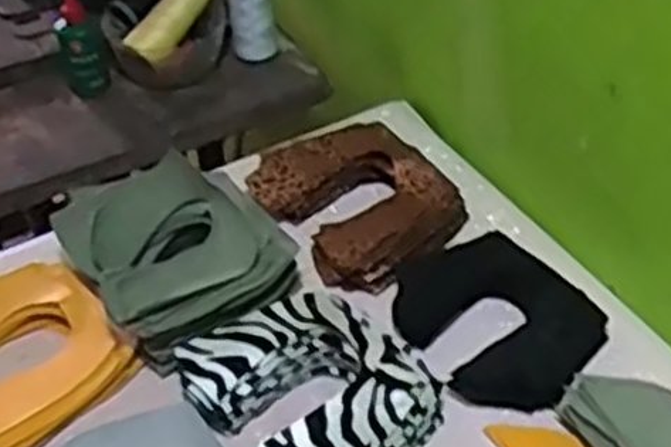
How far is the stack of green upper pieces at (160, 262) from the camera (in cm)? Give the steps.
Endpoints: (127, 175), (225, 323)
Actual span ≈ 13.9 cm
Apparent span = √((225 − 127)² + (323 − 175)²) = 178 px
Focal length ≈ 1000 px
Distance from the camera = focal length × actual span / apparent span = 1000 × 13.9 / 178 = 78.1 cm
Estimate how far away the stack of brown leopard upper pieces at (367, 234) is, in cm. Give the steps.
Endpoints: (266, 150), (384, 288)
Actual span ≈ 15.7 cm
Apparent span = √((384 − 266)² + (288 − 150)²) = 182 px
Distance from the camera = focal length × actual span / apparent span = 1000 × 15.7 / 182 = 86.3 cm
